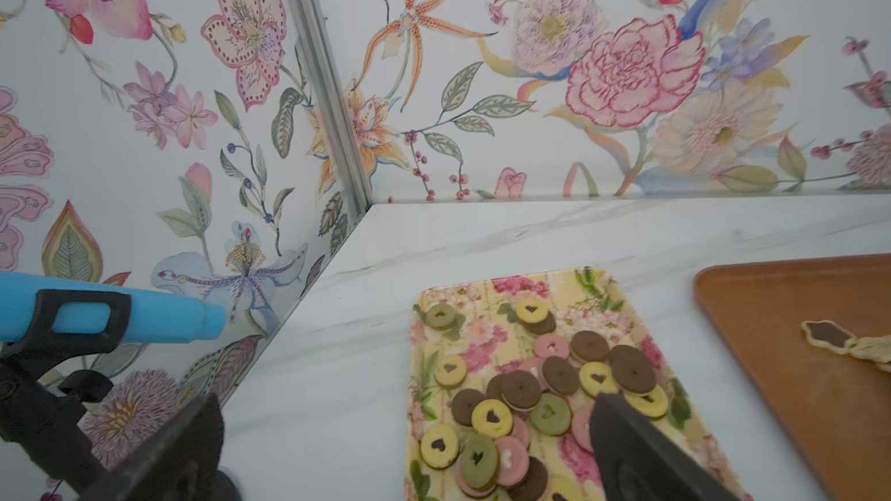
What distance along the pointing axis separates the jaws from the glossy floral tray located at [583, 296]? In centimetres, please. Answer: 24.8 centimetres
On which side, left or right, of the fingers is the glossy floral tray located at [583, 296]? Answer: right
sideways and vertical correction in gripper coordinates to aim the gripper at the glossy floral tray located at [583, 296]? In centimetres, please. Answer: right: 17.9 centimetres; down: 17.2 centimetres
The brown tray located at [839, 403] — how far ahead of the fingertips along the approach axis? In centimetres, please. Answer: 11.6 centimetres
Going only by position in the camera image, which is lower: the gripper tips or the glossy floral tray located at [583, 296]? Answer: the gripper tips
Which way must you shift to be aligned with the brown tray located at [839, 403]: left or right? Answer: right
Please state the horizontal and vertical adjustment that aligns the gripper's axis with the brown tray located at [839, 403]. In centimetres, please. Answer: right: 29.9 centimetres; down: 15.0 centimetres
